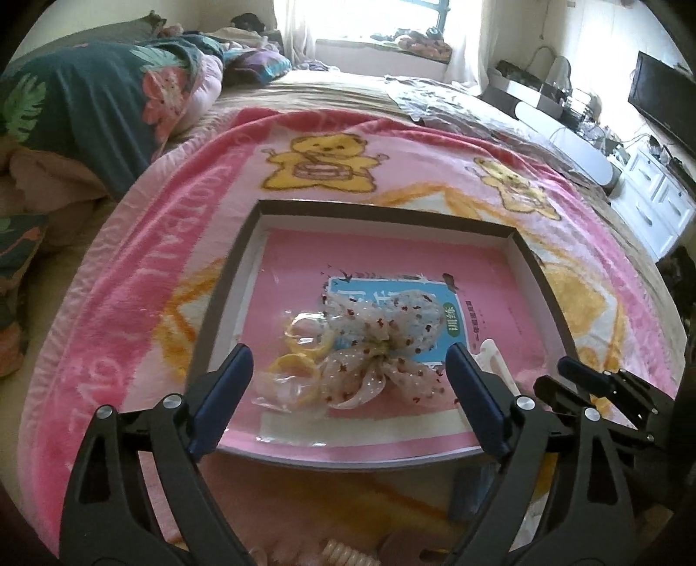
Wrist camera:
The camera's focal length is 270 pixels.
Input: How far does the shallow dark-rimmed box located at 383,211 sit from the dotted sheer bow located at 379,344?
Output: 5.8 inches
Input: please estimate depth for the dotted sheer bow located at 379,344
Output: 7.1 inches
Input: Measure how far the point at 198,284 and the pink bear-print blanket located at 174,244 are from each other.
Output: 3.0 inches
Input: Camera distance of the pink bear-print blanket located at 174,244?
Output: 10.3 inches
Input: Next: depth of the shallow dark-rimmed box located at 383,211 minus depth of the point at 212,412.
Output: 7.9 inches
